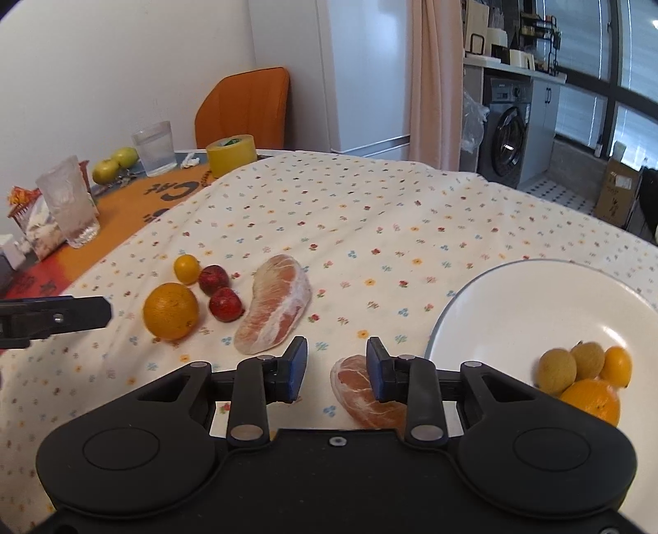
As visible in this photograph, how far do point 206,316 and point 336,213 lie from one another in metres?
0.167

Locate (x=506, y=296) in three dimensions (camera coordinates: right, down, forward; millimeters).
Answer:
(107, 16, 174)

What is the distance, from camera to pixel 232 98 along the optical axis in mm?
986

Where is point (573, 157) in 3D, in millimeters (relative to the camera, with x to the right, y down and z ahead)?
(1874, -915, 1780)

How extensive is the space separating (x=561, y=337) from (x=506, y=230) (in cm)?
14.2

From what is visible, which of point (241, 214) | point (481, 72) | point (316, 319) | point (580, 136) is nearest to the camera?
point (316, 319)

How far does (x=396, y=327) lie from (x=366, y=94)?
882 millimetres

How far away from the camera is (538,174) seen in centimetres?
194.7

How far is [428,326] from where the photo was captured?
0.197 metres

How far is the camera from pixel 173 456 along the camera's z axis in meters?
0.044

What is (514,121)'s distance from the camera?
53.96 inches

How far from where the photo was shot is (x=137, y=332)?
19.9 cm

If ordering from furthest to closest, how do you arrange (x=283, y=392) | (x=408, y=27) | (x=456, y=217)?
(x=408, y=27)
(x=456, y=217)
(x=283, y=392)

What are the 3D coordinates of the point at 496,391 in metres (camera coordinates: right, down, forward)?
(0.046, 0.035, 0.075)

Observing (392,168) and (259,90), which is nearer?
(392,168)

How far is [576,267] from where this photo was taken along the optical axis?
173 mm

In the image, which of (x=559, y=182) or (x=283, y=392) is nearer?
(x=283, y=392)

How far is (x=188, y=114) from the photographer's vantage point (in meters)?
1.014

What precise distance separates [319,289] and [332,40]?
802 millimetres

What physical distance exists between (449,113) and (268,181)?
3.014ft

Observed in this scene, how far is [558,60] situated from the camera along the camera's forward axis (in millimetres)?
1500

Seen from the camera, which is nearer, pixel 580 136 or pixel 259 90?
pixel 259 90

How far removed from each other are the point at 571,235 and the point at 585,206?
2203 millimetres
